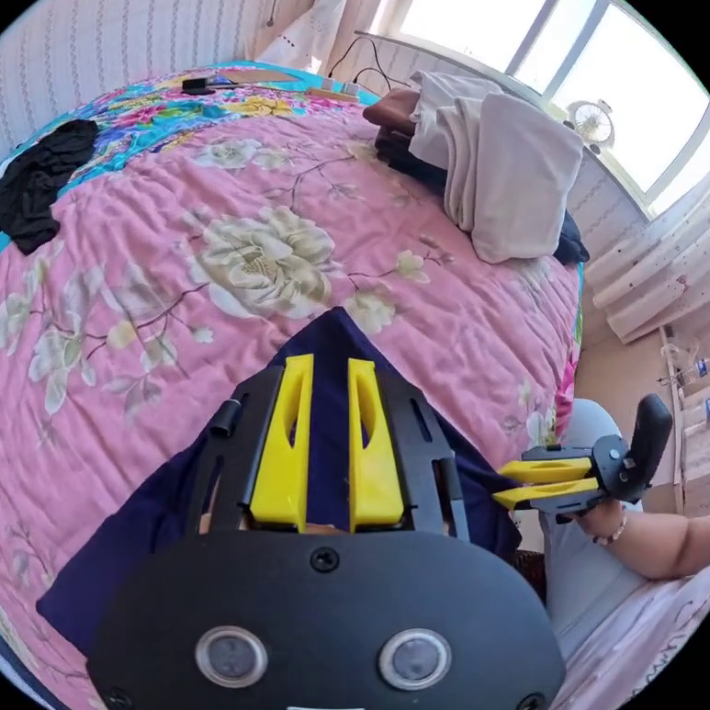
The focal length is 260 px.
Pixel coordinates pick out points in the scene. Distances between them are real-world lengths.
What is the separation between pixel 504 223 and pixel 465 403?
1.169ft

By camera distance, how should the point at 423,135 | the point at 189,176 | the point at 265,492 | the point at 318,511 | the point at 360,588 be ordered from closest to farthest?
the point at 360,588
the point at 265,492
the point at 318,511
the point at 189,176
the point at 423,135

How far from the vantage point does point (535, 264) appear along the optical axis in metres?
0.520

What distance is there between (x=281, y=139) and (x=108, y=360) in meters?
0.552

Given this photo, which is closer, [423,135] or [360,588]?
[360,588]

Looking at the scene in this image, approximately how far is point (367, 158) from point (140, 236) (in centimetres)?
49.7

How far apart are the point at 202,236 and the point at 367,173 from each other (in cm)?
36.3

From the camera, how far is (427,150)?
1.400 ft

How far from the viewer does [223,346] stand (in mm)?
258

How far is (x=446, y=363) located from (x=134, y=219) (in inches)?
19.28

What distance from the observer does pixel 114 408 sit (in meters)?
0.189

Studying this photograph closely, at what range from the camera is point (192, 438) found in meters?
0.206

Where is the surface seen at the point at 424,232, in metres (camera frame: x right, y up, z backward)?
(0.125, 0.214, -0.420)

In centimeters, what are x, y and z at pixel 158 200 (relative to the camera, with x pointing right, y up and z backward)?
(-30.4, 24.6, -28.8)

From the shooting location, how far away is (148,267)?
0.830ft

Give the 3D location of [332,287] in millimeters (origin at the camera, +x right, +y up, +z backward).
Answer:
(-27, 84, -317)

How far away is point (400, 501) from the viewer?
64 millimetres

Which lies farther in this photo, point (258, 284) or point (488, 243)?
point (488, 243)

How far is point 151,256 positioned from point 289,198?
9.01 inches

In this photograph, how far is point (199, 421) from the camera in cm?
21.6

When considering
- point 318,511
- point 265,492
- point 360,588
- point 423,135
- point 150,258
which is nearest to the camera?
point 360,588

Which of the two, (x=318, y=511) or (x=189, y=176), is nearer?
(x=318, y=511)

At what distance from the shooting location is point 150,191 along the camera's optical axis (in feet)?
0.947
